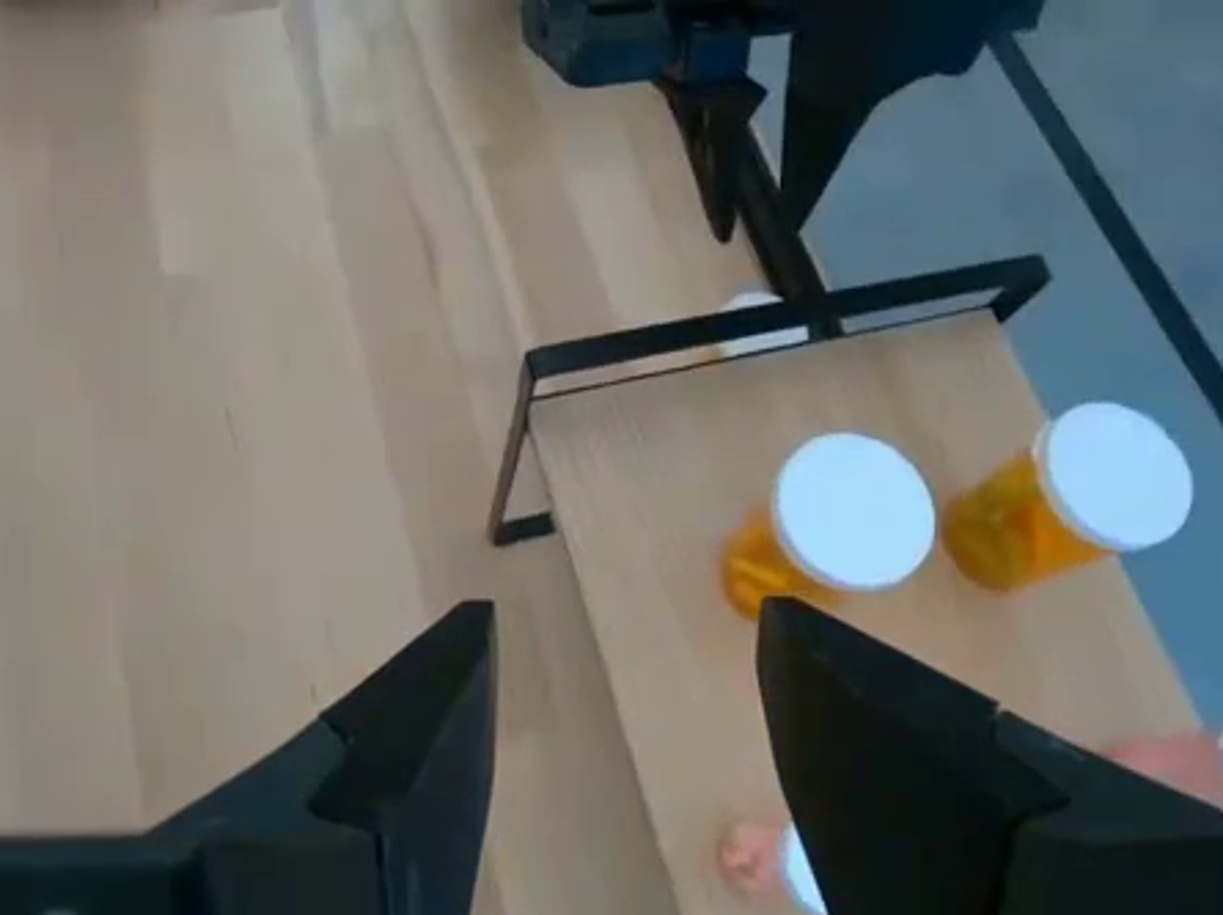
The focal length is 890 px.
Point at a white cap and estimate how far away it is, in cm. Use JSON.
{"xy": [850, 509], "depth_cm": 24.6}
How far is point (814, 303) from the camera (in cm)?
31.8
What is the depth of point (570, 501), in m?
0.303
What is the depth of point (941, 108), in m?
1.719
